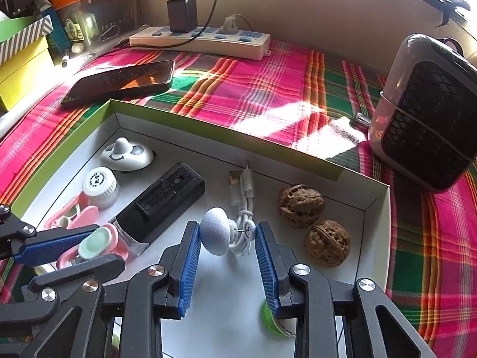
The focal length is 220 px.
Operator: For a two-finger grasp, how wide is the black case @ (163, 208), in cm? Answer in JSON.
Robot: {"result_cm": 2.7}
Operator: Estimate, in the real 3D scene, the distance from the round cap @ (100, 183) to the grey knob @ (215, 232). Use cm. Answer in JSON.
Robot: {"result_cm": 9.2}
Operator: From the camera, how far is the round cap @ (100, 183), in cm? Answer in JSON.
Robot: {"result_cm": 13.9}
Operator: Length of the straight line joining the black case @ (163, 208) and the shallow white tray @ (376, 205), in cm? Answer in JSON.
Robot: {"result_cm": 14.3}
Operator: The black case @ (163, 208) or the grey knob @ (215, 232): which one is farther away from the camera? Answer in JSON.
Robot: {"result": "black case"}
